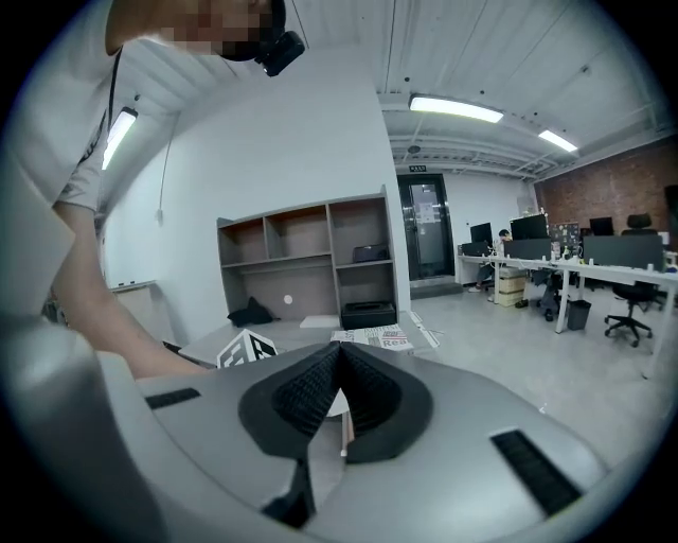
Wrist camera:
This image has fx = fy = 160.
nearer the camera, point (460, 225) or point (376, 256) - point (376, 256)
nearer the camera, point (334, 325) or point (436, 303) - point (334, 325)
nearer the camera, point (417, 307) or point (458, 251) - point (417, 307)
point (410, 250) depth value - 3.43 m
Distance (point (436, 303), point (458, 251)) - 1.44 m
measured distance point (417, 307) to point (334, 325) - 2.43 m
